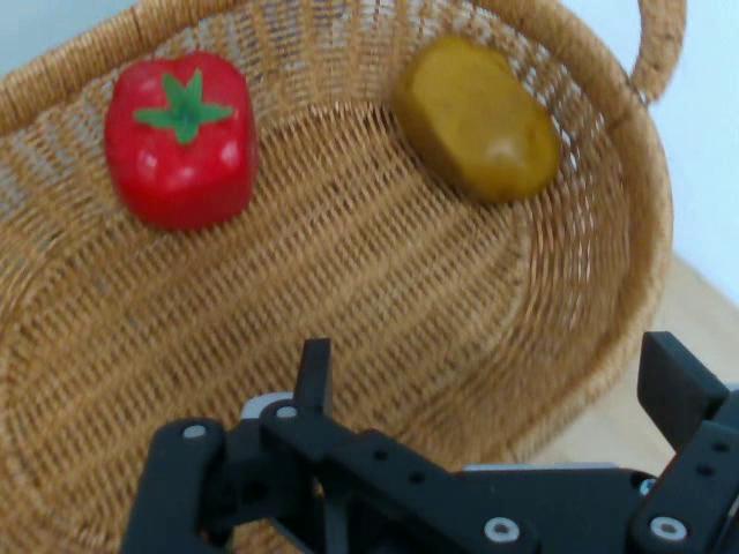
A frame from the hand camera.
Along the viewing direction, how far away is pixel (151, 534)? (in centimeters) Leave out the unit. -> 10.1
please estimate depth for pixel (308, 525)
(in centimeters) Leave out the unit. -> 13.9
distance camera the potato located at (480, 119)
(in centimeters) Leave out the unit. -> 32.8
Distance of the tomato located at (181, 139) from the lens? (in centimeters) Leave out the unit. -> 30.4
